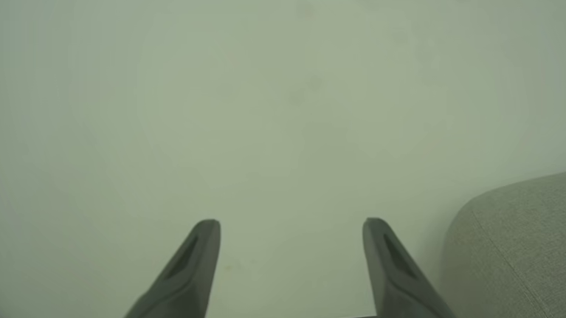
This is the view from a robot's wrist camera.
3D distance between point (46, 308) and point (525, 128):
974 millimeters.
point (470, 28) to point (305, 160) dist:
282 millimeters.
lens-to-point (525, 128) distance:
495 millimeters.
